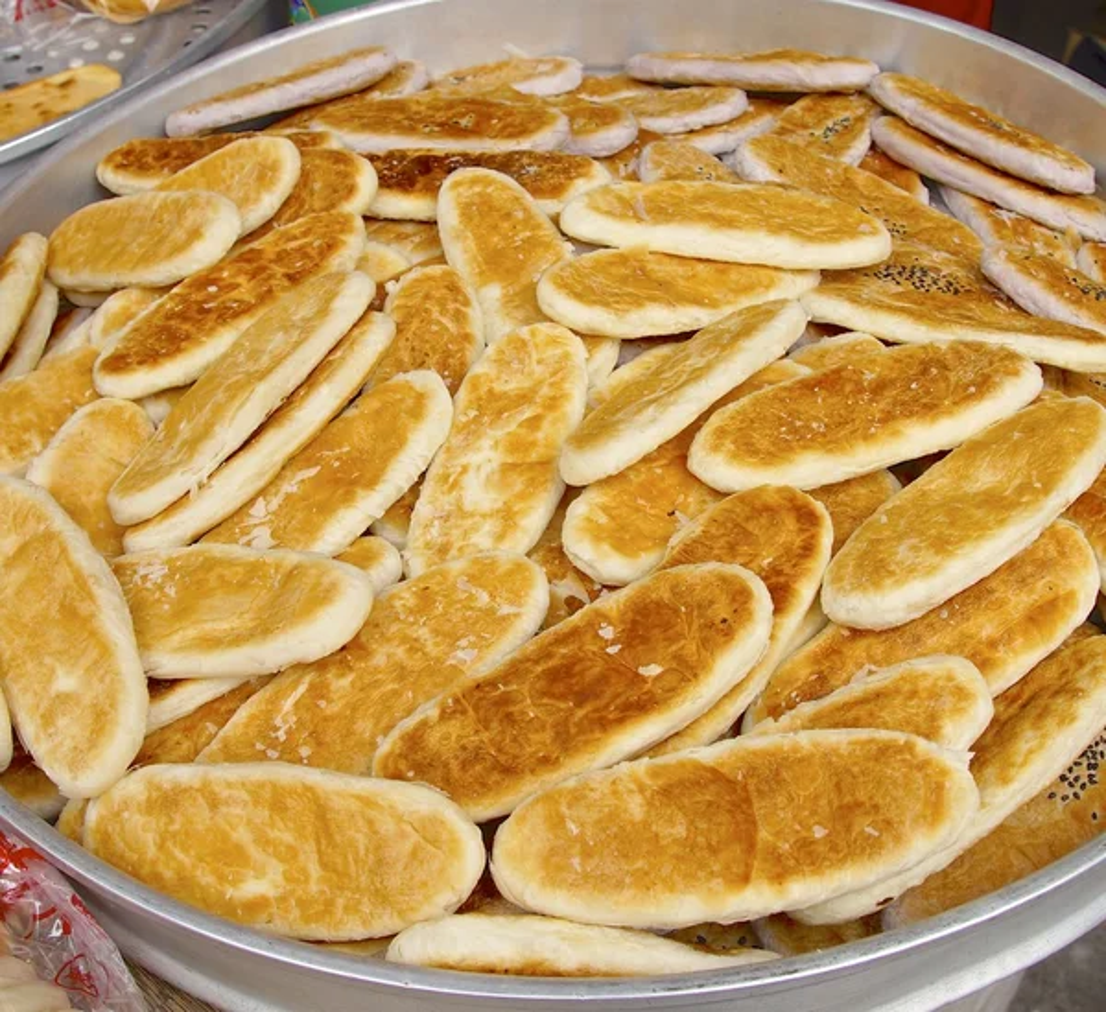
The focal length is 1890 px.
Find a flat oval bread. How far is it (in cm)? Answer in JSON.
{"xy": [736, 823], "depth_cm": 67.7}
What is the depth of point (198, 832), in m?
0.70
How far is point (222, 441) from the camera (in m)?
0.81
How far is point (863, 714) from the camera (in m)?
0.72
